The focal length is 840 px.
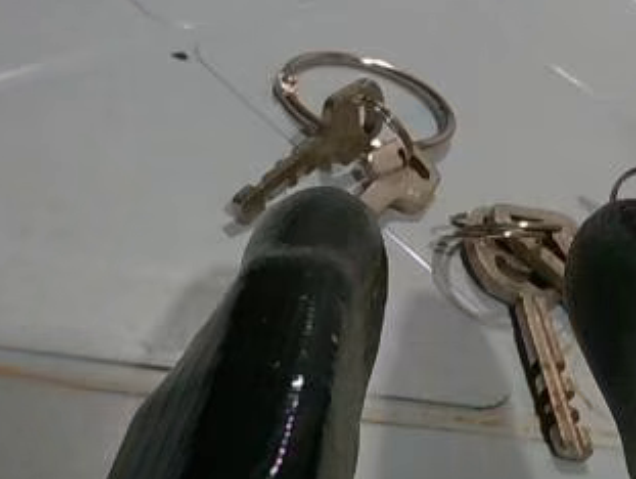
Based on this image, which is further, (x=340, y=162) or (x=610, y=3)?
(x=610, y=3)

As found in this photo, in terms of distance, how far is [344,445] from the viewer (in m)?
0.074

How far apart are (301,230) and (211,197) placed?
63 millimetres

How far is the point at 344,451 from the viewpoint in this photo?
0.074 meters

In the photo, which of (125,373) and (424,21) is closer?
(125,373)

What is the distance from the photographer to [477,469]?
123 mm

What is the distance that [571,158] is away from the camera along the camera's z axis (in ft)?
0.660

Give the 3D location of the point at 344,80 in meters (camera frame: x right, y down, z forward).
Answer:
(0.007, -0.038, 0.199)

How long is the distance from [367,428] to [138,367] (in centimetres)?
3.3

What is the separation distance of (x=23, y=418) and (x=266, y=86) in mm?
99

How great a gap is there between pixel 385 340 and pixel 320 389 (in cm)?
7.2

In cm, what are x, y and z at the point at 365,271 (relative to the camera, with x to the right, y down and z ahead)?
(0.5, 0.3, 9.1)

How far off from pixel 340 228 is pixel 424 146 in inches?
3.51

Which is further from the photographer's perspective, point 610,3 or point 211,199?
point 610,3

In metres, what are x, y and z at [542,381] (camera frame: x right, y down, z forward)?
(0.038, 0.024, 0.138)

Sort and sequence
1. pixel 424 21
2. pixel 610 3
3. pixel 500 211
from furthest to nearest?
pixel 610 3 > pixel 424 21 > pixel 500 211

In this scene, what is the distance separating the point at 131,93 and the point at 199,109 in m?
0.014

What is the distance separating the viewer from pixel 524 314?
0.148 m

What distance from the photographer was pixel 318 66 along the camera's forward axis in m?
0.202

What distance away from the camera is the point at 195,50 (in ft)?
0.636

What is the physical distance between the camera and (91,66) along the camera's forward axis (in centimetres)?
17.8

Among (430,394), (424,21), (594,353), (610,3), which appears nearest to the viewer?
(594,353)

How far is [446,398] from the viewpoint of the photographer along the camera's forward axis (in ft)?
0.434
